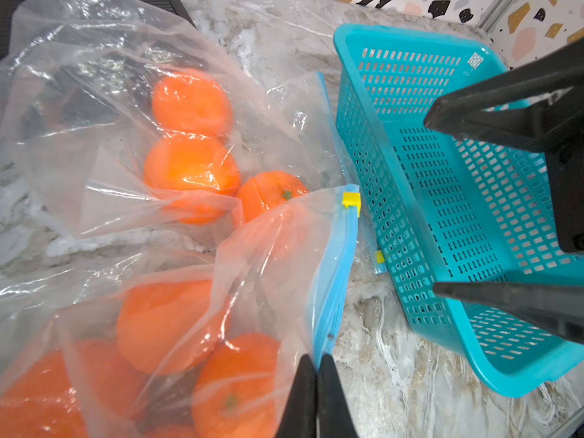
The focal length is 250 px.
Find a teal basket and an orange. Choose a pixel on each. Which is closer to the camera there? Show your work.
Teal basket: pixel (457, 199), depth ~ 36.8 cm
Orange: pixel (192, 108), depth ~ 20.9 cm
Compare the depths: 20.9 < 36.8
Closer to the camera: orange
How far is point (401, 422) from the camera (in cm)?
23.6
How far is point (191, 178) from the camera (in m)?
0.183
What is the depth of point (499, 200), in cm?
36.0
